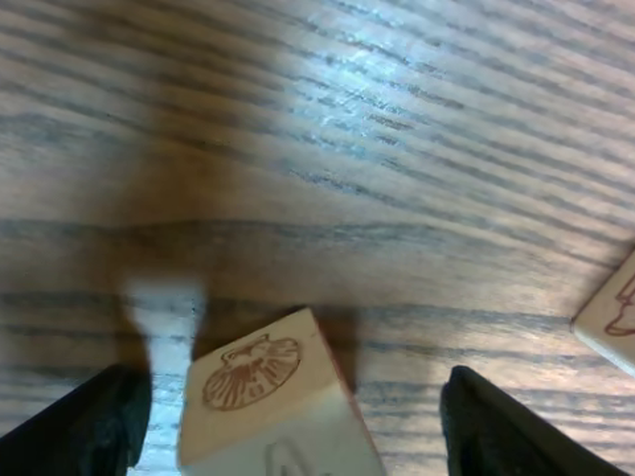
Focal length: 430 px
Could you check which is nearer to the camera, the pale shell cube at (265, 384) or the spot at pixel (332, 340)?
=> The pale shell cube at (265, 384) sits closer.
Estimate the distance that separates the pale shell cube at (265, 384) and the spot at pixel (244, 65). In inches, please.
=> roughly 2.4 inches
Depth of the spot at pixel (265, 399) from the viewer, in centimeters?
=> I'd say 7.5 centimeters.
